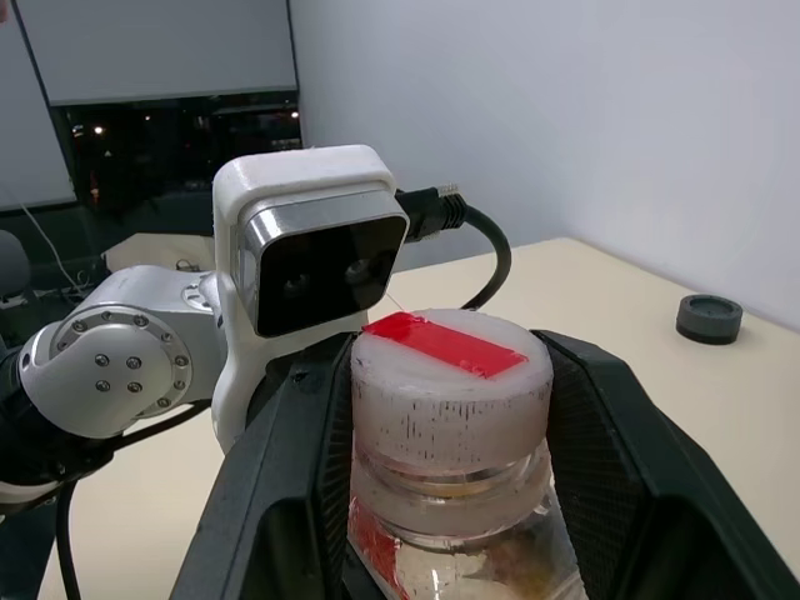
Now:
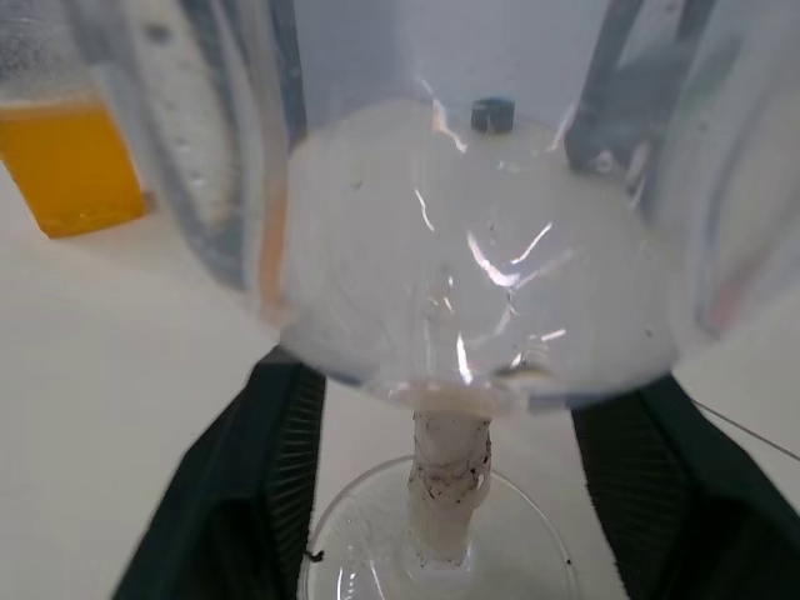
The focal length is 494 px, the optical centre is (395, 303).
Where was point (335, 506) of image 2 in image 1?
out of view
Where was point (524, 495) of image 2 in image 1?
out of view
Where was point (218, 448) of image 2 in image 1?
on the gripper
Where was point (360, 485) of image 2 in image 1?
out of view
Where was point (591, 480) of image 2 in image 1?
on the gripper
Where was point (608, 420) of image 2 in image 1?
on the gripper
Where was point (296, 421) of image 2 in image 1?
on the gripper
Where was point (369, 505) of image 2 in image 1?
out of view
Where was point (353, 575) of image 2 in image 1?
out of view
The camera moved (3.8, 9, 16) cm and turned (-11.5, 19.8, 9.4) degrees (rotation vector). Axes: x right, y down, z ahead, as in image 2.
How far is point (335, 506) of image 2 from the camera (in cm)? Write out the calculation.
In image 1: out of view, so can't triangulate
Depth: about 13.4 cm
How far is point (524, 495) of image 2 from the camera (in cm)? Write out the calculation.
In image 1: out of view, so can't triangulate
Depth: about 12.9 cm
